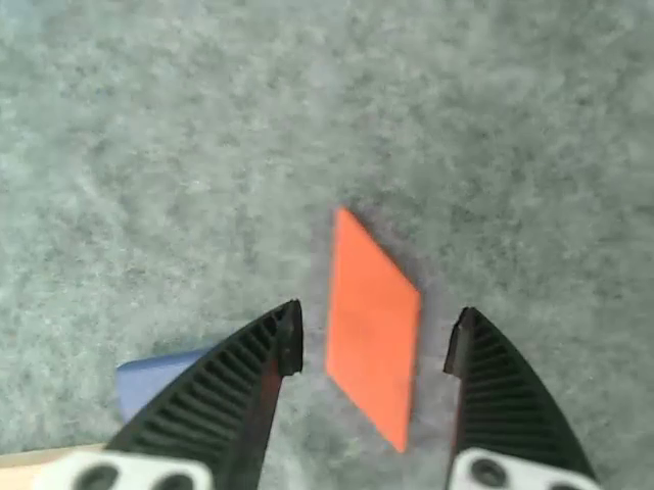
camera to the blue triangle near (154, 380) distance pls
0.140m
I'm wondering how far the blue triangle near (154, 380) is from the orange parallelogram near (372, 327).
0.068m
how far is it point (572, 370) to point (527, 82)
0.085m
What's the range from the camera to point (373, 216)?
0.137m
